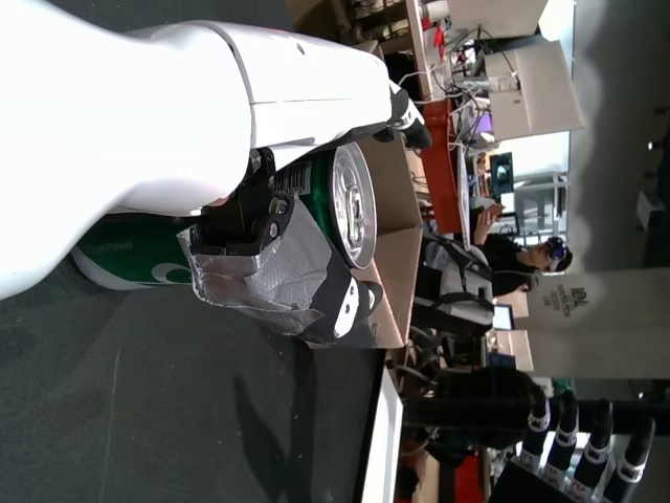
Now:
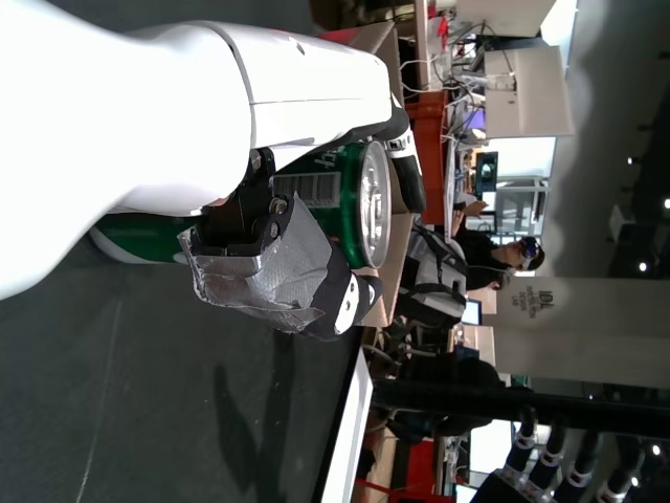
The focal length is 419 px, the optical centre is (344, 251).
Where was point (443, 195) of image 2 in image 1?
[457, 202]
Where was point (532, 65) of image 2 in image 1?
[534, 62]
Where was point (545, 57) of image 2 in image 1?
[547, 52]
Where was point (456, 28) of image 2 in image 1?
[453, 36]
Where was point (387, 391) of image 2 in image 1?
[418, 409]
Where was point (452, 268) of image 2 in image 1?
[476, 275]
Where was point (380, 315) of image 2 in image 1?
[394, 336]
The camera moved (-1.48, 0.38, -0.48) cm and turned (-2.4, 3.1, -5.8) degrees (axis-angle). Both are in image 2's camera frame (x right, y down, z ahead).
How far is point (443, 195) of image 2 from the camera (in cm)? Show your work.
Match in image 1: (457, 202)
Lens distortion: small
With the camera's turn undone = (457, 202) rotated by (2.4, -3.1, 5.8) degrees = (439, 195)
Disparity in x = 439 − 443 = -4 px, too small to triangulate
Estimated depth ≈ 139.5 cm
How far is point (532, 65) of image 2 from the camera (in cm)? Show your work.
Match in image 1: (534, 62)
Lens distortion: small
With the camera's turn undone = (534, 62) rotated by (2.4, -3.1, 5.8) degrees = (529, 64)
Disparity in x = 529 − 532 = -3 px, too small to triangulate
Estimated depth ≈ 176.4 cm
